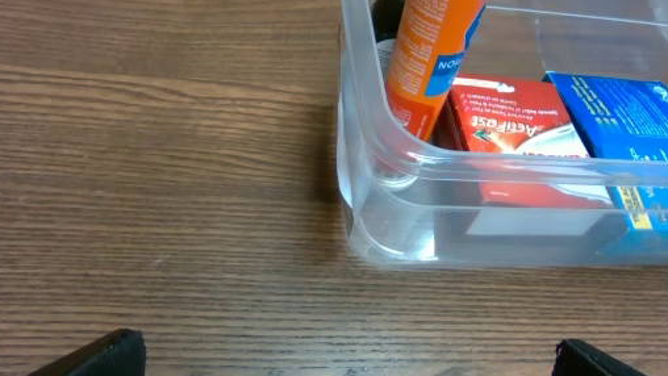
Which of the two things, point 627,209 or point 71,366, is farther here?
point 627,209

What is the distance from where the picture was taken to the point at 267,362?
175 millimetres

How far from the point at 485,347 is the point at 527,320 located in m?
0.03

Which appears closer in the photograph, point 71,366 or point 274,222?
point 71,366

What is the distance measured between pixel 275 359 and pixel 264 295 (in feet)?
0.09

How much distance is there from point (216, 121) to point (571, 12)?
0.664 feet

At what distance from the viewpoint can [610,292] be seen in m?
0.21

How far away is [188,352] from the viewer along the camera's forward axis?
0.568 feet

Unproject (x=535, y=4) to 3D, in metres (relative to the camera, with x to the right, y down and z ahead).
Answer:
(0.107, -0.097, 0.225)

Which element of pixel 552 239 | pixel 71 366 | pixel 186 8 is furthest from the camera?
pixel 186 8

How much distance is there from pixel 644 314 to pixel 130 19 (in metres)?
0.34

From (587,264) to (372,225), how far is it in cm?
12.5

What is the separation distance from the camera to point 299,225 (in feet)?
0.69

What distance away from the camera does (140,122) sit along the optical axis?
0.764ft

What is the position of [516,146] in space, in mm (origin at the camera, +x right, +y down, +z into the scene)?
(92, -21, 212)

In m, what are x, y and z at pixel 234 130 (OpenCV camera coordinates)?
(-0.054, -0.031, 0.238)

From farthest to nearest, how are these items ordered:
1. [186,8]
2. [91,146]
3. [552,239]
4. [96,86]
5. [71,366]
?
[186,8], [96,86], [91,146], [552,239], [71,366]

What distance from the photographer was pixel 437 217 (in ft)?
0.55

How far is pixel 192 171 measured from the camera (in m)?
0.22

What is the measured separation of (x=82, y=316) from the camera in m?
0.18

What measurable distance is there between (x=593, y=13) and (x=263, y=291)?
0.23 meters

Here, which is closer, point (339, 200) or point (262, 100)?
point (339, 200)

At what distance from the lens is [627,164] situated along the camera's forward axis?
0.451ft
